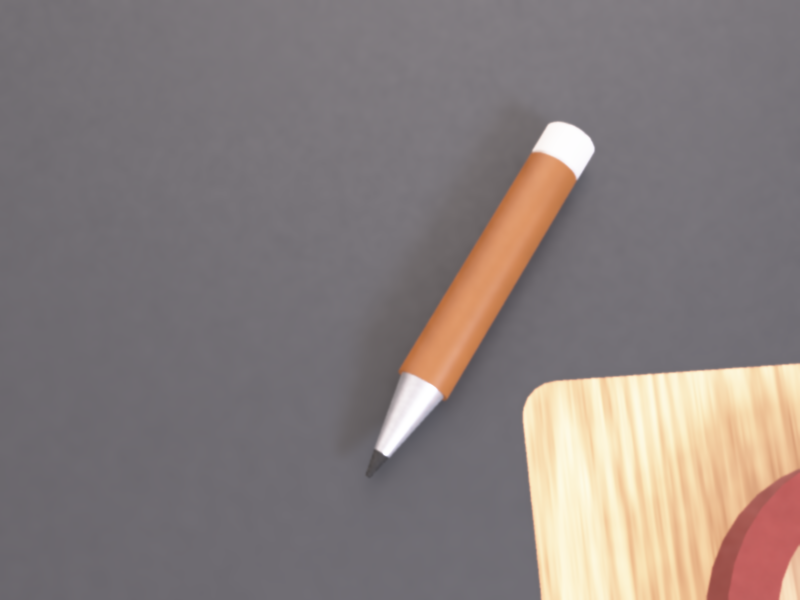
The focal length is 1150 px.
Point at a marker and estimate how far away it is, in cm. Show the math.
Pixel: (483, 283)
Edges: (367, 476), (576, 128)
Span in the image = √((576 − 367)² + (476 − 128)²) = 406 px
Actual span ≈ 12.9 cm
Distance from the camera = focal length × actual span ÷ span in the image = 1150 × 12.9 ÷ 406 = 36.5 cm
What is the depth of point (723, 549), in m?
0.346
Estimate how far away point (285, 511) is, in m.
0.354
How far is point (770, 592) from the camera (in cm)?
32.4
